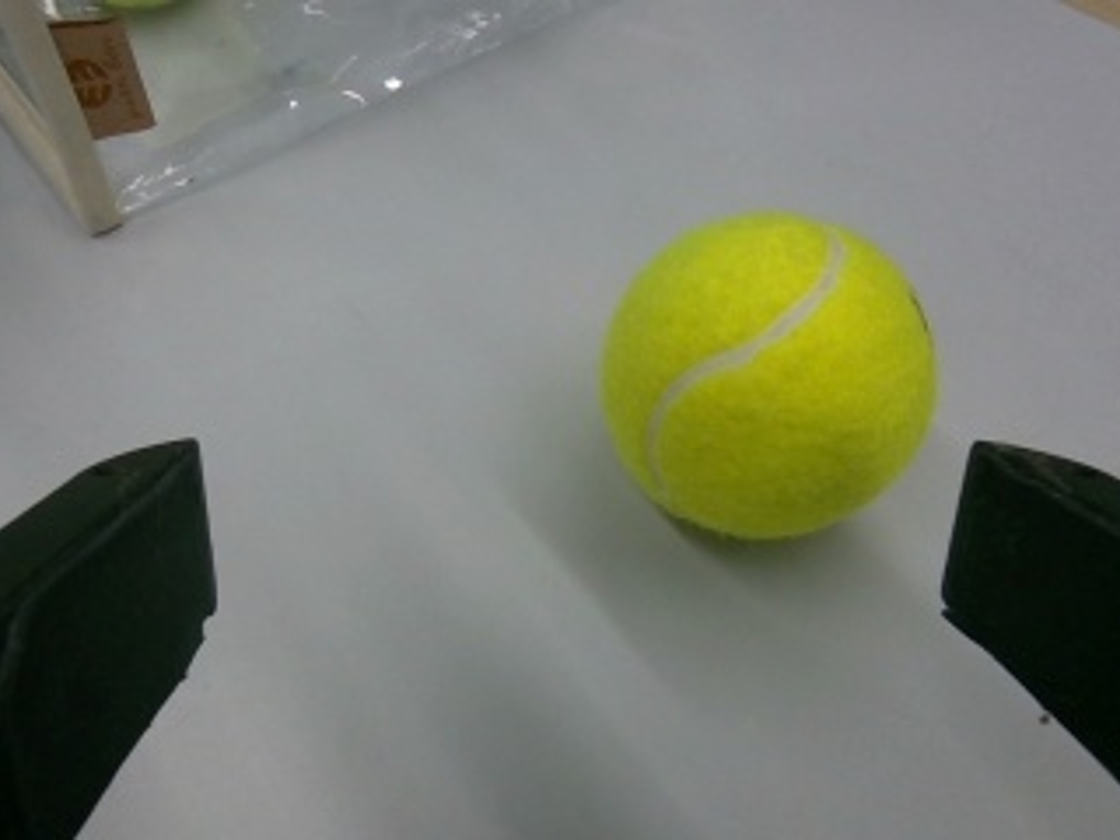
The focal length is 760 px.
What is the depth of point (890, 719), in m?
0.155
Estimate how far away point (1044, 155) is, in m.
0.246
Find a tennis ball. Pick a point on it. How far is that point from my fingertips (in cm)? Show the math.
Where the fingertips would meet: at (573, 463), depth ~ 11.2 cm
Tennis ball: at (768, 365), depth ~ 12.9 cm
Forward = object depth - fingertip depth = 12.9 - 11.2 = 1.7 cm
Right of the fingertips ~ 3.4 cm
Down from the fingertips ~ -1.6 cm
Distance = sqrt(forward**2 + right**2 + down**2) = sqrt(1.7**2 + 3.4**2 + (-1.6)**2) = 4.1 cm
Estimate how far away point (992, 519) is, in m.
0.085
